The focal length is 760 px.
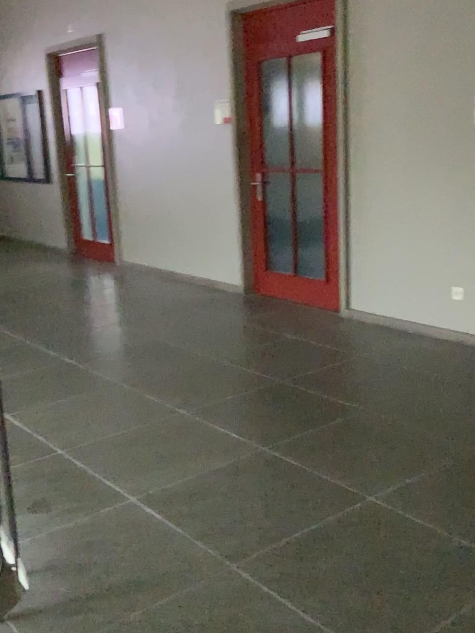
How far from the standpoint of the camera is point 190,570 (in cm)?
259

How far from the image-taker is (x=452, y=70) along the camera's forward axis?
4643 mm

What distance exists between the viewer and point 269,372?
15.1 ft

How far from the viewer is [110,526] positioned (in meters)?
2.91

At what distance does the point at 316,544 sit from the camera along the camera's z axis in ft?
8.83

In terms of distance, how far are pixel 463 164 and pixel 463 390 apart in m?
1.49

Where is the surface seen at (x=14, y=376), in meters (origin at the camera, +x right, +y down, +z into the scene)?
(-1.38, 0.37, 4.78)

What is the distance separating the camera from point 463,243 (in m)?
4.83

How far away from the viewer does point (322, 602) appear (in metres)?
2.37

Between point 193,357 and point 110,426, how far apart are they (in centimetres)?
113

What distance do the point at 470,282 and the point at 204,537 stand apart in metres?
2.80

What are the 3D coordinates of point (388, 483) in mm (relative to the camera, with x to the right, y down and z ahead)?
(615, 686, 3116)

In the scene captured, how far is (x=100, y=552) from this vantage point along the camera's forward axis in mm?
2725

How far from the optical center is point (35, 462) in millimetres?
3528

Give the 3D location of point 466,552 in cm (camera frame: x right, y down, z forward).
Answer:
(78, 80, 258)
